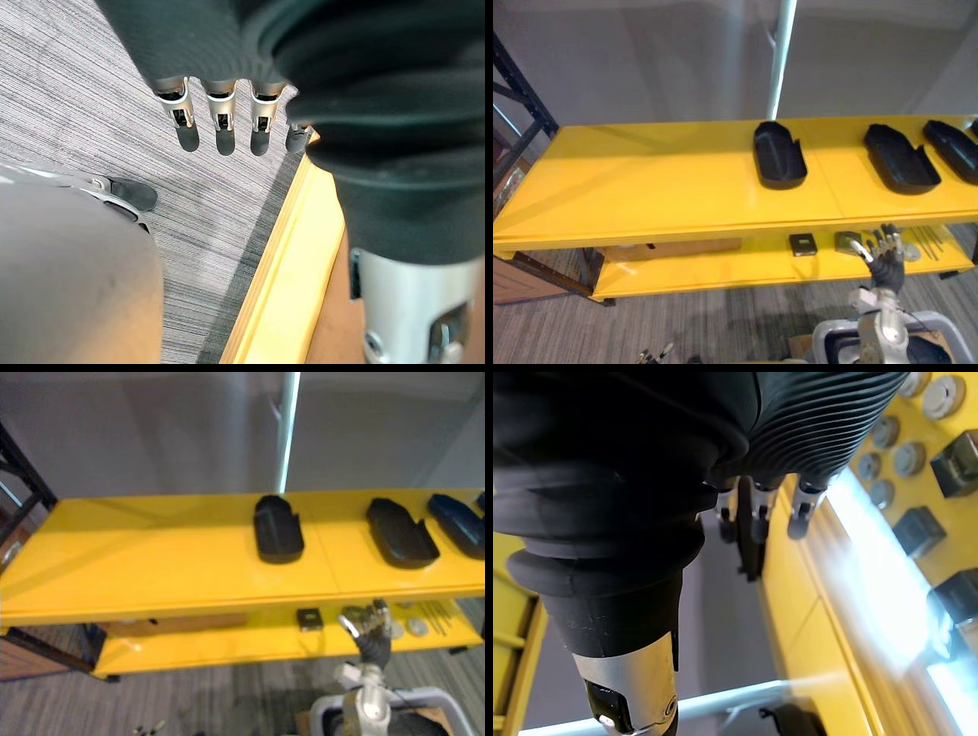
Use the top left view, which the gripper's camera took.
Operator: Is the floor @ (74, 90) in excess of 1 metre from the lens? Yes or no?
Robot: no
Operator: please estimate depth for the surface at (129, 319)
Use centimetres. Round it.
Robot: 12 centimetres.
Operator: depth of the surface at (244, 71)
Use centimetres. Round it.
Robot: Somewhere near 8 centimetres.
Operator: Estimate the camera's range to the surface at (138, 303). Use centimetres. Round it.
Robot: 13 centimetres.
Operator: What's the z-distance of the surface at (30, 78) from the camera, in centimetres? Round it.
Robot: It's roughly 47 centimetres from the lens.
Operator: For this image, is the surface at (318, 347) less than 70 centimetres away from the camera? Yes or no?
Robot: yes
